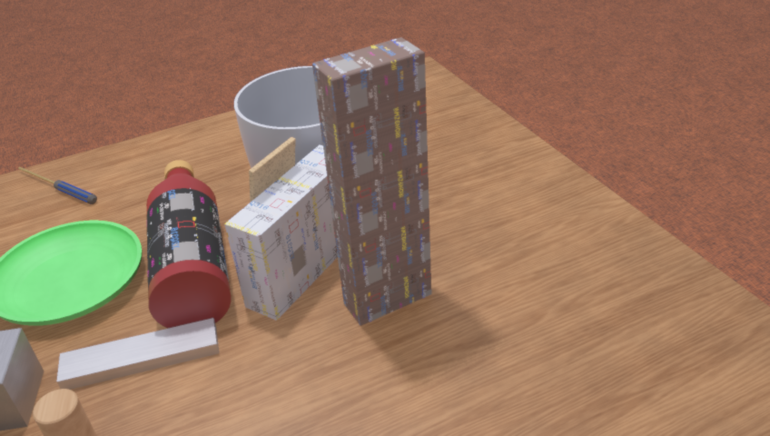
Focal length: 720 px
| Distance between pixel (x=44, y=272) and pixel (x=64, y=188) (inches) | 5.4 |
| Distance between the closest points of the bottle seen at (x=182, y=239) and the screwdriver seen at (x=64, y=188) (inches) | 3.4 |
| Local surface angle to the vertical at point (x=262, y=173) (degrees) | 10 |
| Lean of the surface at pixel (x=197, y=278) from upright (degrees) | 0 |
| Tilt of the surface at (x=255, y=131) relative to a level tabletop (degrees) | 90 |
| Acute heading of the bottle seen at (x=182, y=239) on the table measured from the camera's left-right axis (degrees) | 74 |
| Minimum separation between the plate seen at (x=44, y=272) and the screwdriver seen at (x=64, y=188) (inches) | 2.2 |
